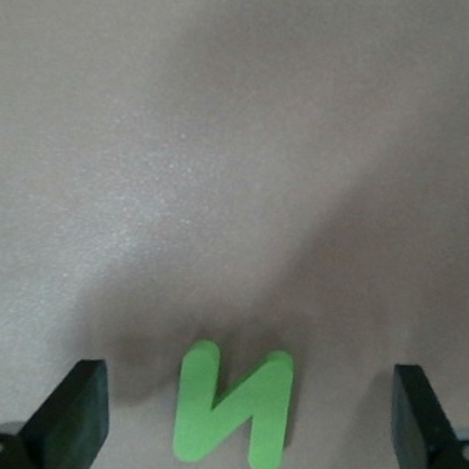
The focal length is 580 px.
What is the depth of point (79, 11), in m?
0.151
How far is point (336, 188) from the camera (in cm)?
15.4
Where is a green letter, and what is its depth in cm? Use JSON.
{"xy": [259, 397], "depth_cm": 15.2}
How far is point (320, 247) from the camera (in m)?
0.155
